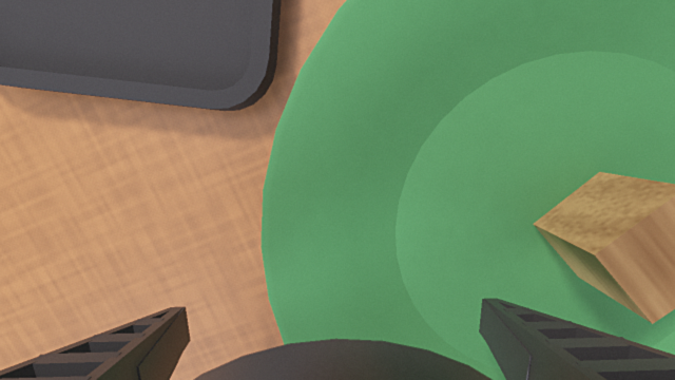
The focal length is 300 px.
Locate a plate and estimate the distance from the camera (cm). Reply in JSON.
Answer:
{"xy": [459, 165], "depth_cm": 11.7}

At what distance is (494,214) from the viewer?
0.396 ft

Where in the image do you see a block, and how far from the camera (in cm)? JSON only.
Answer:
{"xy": [619, 240], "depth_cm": 8.9}

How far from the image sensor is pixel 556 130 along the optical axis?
114 millimetres

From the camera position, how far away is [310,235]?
0.365 feet

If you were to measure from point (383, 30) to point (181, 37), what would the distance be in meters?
0.075

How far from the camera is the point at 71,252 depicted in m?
0.135

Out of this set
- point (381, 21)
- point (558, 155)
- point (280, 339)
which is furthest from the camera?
point (280, 339)

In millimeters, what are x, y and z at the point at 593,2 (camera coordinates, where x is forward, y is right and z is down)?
(101, 85, -63)

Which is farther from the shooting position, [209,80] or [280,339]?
[280,339]

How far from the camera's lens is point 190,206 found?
129 mm

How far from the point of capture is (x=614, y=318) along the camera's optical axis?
0.127 metres

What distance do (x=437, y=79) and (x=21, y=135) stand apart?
0.554 ft

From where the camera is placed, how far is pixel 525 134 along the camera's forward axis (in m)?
0.114

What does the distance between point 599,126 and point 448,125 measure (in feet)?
0.183

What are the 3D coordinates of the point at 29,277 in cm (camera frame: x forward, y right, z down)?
(13.8, -14.1, 4.0)

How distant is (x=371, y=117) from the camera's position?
0.352 ft

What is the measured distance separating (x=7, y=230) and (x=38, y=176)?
0.031 metres

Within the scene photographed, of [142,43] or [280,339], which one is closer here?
[142,43]
